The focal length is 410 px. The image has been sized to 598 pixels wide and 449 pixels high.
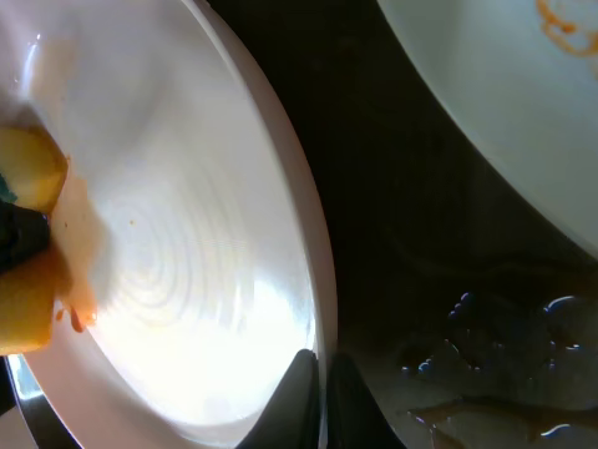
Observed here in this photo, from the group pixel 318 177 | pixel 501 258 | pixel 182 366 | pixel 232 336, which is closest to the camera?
pixel 501 258

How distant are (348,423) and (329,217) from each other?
51 mm

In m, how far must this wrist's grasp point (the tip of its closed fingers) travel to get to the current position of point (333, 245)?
0.030

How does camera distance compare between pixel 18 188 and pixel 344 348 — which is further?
pixel 18 188

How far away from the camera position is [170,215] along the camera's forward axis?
13.0cm

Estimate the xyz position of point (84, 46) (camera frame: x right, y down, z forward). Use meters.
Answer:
(-0.071, -0.059, 0.137)

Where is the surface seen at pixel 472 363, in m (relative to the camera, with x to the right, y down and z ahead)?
(0.038, 0.030, 0.086)

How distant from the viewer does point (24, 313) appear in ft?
0.552

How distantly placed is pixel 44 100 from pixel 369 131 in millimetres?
138

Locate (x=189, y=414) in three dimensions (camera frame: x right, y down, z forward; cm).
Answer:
(-4.0, 7.0, 15.0)

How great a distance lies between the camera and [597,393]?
7.3 centimetres

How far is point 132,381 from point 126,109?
0.359ft

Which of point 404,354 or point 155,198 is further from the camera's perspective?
point 155,198

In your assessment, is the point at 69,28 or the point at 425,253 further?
the point at 69,28

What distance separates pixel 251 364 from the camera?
4.79 inches

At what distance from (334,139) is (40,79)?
0.131 metres

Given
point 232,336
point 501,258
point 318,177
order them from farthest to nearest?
point 232,336, point 318,177, point 501,258

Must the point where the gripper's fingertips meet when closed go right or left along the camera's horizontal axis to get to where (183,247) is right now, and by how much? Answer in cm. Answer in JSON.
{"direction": "left", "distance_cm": 4.1}

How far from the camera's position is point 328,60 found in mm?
91

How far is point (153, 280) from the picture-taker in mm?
144

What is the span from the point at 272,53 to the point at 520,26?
0.056m

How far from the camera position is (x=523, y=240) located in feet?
0.244

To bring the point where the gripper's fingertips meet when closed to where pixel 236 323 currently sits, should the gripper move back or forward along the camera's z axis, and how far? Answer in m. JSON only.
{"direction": "forward", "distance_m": 0.027}

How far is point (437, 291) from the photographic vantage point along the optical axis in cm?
8.7

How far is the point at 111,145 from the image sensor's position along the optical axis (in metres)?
0.141

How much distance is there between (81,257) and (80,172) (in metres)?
0.037

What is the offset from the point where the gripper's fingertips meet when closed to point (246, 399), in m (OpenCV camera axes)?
(-0.022, 0.020, 0.033)
